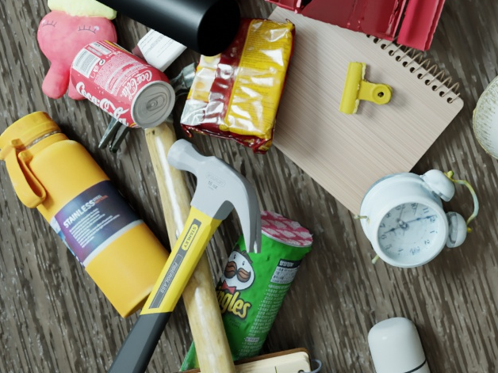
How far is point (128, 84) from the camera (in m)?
0.709
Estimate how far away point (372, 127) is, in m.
0.731
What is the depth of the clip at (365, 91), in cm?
71.6
